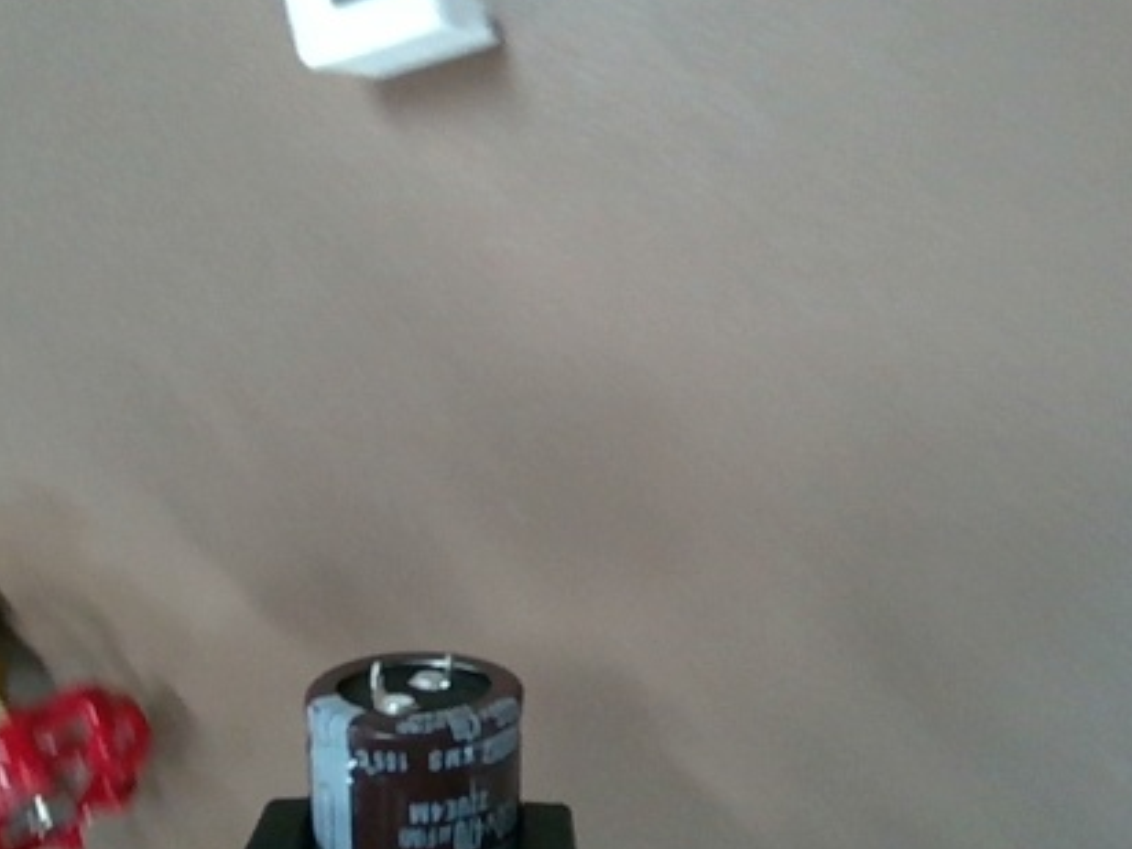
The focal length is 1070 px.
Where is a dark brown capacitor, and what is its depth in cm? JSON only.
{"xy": [413, 734], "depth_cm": 13.8}
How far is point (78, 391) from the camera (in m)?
0.224
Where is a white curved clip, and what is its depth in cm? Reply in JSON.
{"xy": [353, 26], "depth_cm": 16.8}
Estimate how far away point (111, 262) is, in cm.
21.5
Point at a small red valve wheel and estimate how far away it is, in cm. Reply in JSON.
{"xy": [53, 762], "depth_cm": 20.4}
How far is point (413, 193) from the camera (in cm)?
19.6
